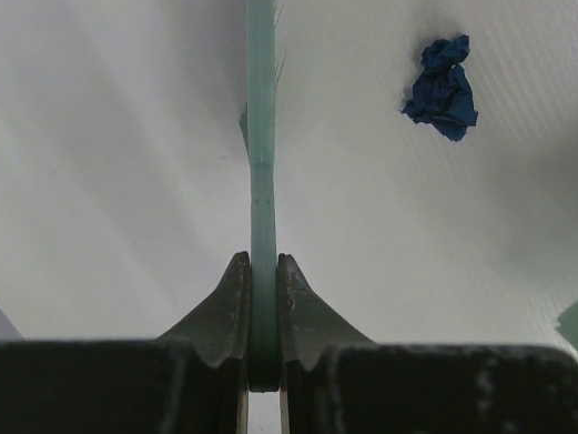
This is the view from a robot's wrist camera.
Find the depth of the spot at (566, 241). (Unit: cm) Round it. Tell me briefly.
Somewhere near 25 centimeters.
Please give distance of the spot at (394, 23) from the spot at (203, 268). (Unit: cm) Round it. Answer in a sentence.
They're about 22 centimeters apart.
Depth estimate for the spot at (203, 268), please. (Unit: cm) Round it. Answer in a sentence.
That's 34 centimeters.
